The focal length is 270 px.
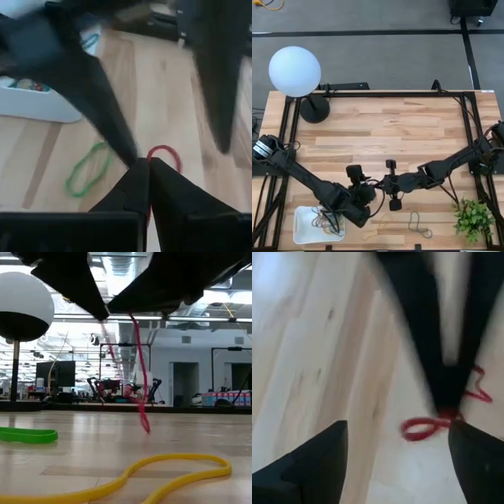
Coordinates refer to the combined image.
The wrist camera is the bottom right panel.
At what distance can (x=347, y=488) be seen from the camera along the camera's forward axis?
24.4 centimetres

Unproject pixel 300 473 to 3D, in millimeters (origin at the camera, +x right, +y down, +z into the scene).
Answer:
(-18, 23, 62)

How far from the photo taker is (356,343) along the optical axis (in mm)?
297

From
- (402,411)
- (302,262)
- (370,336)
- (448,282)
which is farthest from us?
(302,262)

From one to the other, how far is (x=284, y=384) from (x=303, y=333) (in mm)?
70

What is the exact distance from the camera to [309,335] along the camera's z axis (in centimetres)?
33.7

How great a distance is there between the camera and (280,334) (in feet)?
1.197

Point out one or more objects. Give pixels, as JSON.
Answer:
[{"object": "band", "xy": [422, 427]}]

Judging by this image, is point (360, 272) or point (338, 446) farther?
point (360, 272)

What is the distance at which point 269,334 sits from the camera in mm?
377

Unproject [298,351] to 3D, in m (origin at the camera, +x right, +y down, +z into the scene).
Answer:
(-0.100, -0.033, 0.336)

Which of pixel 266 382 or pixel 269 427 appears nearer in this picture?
pixel 269 427

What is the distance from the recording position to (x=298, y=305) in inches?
14.43

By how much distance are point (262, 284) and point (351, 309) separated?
202mm

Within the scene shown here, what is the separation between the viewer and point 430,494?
8.21 inches

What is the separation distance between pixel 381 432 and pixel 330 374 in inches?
3.69

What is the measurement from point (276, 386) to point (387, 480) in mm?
189

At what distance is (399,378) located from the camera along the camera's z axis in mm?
257
